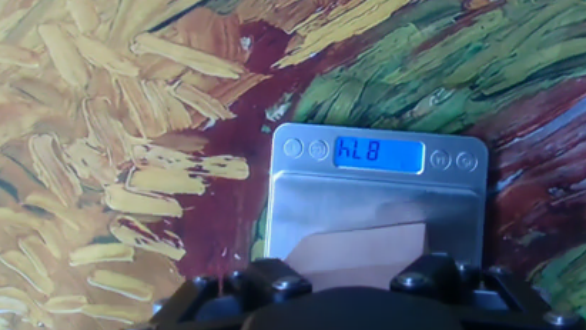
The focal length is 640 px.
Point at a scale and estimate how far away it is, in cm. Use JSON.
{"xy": [355, 177], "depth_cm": 30.1}
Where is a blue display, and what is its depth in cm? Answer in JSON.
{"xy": [372, 155], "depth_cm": 30.1}
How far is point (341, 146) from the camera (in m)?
0.30
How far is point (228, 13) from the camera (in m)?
0.31
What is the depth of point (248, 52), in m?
0.31
